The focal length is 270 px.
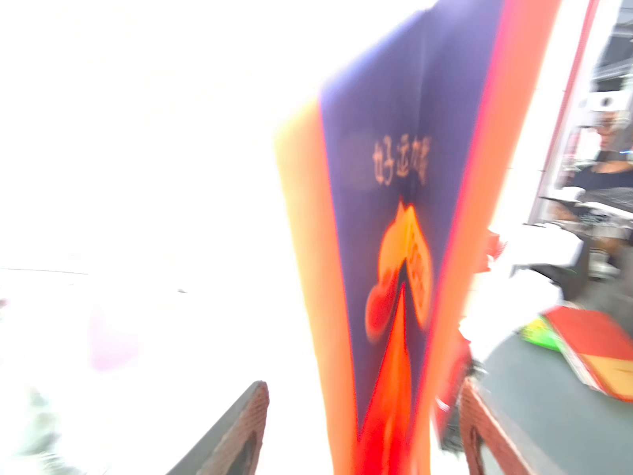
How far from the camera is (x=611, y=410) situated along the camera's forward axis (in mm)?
463

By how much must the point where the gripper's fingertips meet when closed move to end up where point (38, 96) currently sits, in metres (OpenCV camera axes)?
(-0.482, -0.277, 0.441)

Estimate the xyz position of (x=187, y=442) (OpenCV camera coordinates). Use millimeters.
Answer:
(-201, 307, 460)

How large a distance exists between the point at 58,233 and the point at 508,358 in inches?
39.15

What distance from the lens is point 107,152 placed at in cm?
65.6

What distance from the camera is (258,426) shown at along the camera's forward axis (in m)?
0.10

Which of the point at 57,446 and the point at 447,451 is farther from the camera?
the point at 57,446

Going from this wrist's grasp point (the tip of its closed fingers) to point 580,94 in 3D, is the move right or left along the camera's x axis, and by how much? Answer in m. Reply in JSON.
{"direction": "right", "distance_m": 0.560}

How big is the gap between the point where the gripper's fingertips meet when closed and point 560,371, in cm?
76.9

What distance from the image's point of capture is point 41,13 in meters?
0.53

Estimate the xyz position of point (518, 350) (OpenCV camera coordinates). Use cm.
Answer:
(52.0, 27.3, 61.5)

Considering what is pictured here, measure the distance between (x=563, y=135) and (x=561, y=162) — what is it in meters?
0.06

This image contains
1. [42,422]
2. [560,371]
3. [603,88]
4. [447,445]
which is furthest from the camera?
[560,371]

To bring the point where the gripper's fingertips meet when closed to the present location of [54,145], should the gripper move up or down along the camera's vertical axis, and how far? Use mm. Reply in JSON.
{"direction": "up", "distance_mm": 208}

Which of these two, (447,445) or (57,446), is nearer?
(447,445)

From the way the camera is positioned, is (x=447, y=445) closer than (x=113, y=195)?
Yes

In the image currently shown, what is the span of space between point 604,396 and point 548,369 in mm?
104

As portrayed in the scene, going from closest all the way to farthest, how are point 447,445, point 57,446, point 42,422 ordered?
1. point 447,445
2. point 42,422
3. point 57,446

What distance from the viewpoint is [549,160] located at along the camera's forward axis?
1.831 feet

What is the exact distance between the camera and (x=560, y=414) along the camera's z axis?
0.46m

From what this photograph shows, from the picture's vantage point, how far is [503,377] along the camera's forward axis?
54.7cm

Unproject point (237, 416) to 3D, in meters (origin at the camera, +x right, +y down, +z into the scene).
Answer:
(-0.022, 0.048, 0.079)

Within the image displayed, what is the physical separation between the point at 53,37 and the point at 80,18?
0.233 feet

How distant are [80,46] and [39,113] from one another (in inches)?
6.14

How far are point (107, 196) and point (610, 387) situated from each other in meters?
1.16

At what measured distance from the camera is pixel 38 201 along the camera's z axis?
546mm

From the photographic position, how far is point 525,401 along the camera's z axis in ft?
1.62
